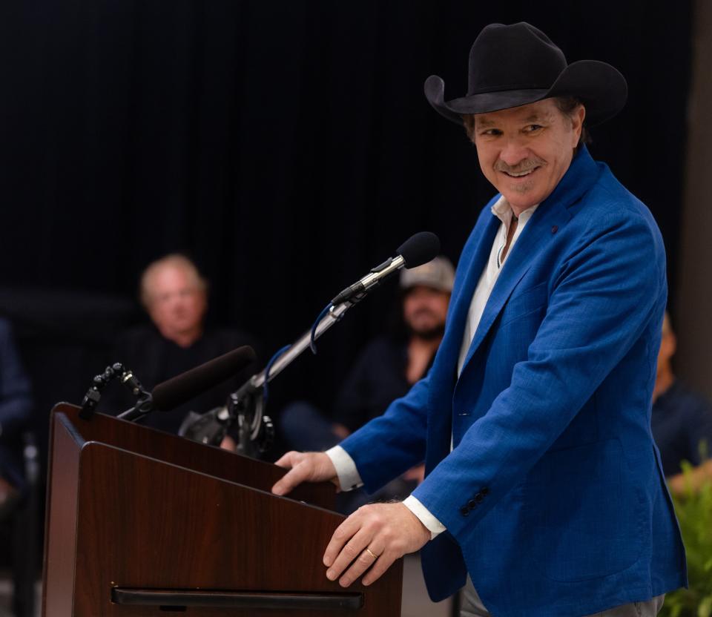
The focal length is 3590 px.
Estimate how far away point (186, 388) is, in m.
5.279
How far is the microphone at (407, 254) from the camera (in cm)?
523.7
